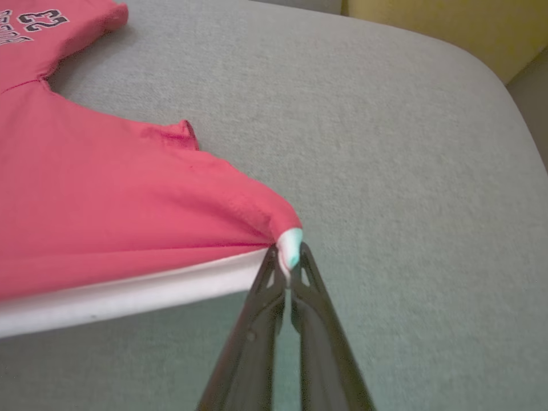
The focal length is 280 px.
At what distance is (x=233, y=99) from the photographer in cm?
23.7

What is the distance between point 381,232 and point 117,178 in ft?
0.588

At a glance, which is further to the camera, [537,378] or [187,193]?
[537,378]

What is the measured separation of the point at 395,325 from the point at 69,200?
21.4 cm

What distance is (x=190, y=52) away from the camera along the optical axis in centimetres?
25.8

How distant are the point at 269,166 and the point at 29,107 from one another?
16.1 centimetres

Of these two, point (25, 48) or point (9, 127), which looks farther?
point (25, 48)

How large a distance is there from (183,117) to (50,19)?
0.132m

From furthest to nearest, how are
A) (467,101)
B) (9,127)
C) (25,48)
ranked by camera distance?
(467,101), (25,48), (9,127)

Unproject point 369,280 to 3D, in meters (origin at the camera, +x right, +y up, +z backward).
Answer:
(0.066, -0.052, -0.188)

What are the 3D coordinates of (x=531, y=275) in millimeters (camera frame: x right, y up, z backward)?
(214, -57, -215)

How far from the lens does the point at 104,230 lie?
0.154 m

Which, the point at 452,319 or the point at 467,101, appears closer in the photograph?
the point at 452,319

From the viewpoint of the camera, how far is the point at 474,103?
0.303m

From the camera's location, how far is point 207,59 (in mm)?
257

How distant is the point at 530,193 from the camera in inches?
10.12

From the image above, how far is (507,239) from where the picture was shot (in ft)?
0.742

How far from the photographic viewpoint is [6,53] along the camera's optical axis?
0.674 feet

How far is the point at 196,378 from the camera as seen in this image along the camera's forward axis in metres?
0.149

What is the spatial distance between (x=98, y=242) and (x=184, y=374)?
85 mm

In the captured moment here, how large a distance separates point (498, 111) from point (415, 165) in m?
0.159

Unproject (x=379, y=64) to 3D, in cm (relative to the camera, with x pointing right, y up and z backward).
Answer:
(11.2, 14.9, -30.3)

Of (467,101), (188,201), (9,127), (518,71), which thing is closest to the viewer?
(188,201)
